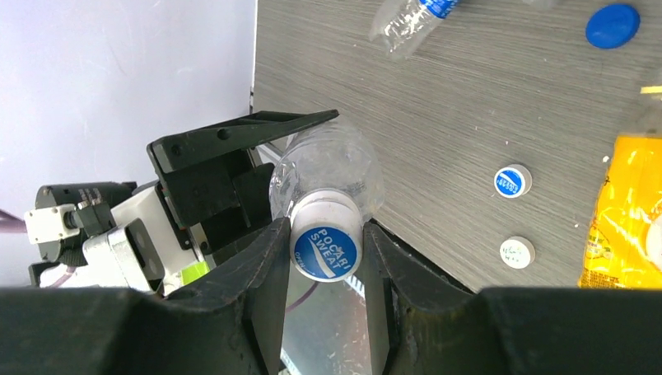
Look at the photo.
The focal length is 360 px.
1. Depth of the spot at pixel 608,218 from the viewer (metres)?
Roughly 0.244 metres from the viewpoint.
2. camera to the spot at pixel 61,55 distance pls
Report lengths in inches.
About 22.1 inches from the camera.
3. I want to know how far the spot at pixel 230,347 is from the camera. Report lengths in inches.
Around 2.5 inches.
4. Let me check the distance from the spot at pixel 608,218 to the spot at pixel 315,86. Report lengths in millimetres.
Around 418 millimetres.
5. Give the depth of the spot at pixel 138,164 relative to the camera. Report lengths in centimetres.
Depth: 71.5 centimetres.
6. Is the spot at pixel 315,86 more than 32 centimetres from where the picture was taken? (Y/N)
Y
